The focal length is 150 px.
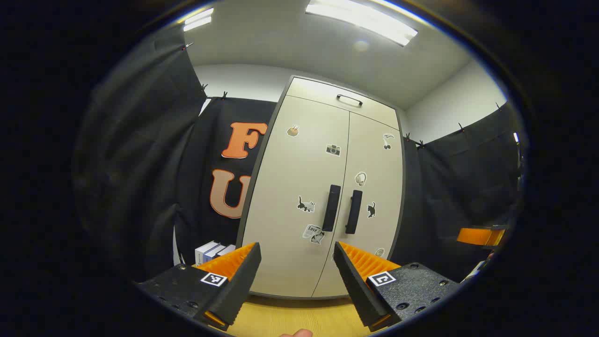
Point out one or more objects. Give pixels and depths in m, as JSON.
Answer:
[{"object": "beige shoe cabinet", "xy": [299, 187], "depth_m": 0.418}, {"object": "black handle", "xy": [349, 99], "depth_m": 0.540}]

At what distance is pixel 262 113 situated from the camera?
38.06 inches

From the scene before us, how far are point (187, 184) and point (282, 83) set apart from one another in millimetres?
1656

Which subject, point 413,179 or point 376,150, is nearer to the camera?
point 376,150

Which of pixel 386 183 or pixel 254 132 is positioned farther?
pixel 254 132

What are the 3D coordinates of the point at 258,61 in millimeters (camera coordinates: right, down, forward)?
(-575, -1822, 1583)

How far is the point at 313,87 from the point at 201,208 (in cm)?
96.1

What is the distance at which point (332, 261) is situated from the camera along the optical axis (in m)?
0.39

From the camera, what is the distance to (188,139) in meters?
0.78

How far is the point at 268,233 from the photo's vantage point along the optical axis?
0.38m

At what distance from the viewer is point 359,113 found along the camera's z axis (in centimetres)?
52.3

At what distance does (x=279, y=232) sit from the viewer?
0.38 m

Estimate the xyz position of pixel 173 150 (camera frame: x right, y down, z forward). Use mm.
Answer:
(-745, -139, 666)

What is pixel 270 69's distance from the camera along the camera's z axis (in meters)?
1.62

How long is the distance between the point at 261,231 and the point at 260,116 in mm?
866

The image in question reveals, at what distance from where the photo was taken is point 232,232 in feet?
2.47

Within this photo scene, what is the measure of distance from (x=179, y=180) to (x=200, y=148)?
0.917 ft

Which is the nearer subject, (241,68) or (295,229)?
(295,229)
